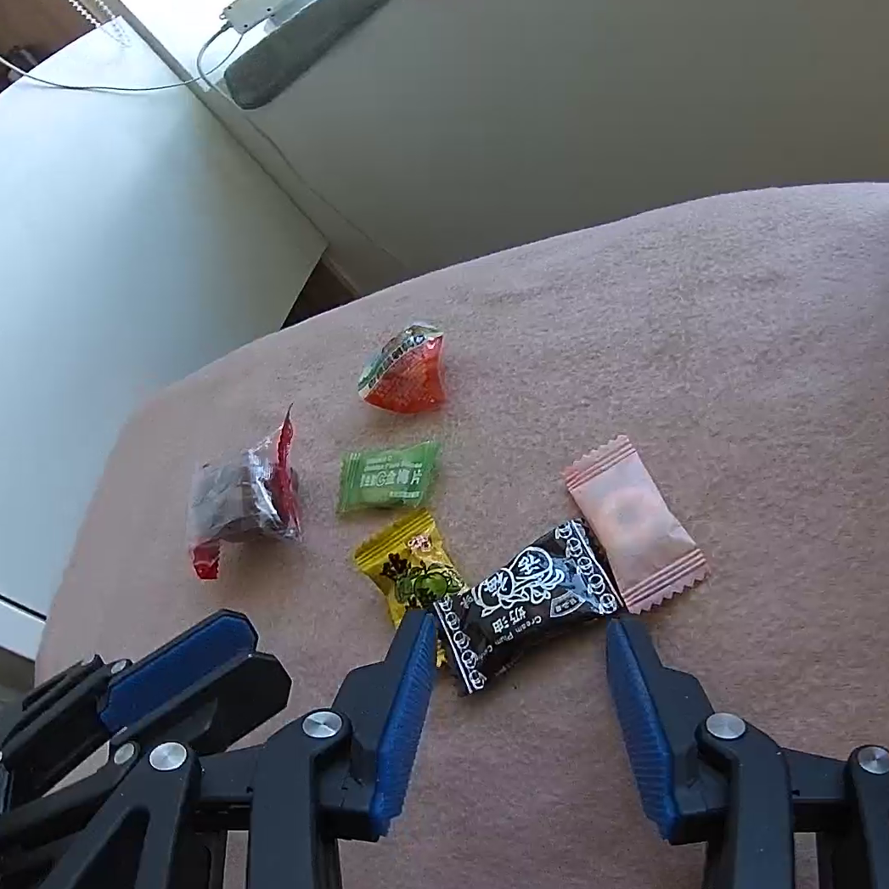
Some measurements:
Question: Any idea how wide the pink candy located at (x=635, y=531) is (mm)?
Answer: 20 mm

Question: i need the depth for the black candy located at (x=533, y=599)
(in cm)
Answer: About 13.0 cm.

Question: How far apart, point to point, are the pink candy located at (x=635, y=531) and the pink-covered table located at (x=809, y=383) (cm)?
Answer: Roughly 6.6 cm in a straight line.

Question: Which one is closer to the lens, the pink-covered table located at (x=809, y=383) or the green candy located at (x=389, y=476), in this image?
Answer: Going with the pink-covered table.

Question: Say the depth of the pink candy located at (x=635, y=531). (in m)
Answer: Around 0.130 m.

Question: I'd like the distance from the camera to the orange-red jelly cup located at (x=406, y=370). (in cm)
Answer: I'd say 18.7 cm.

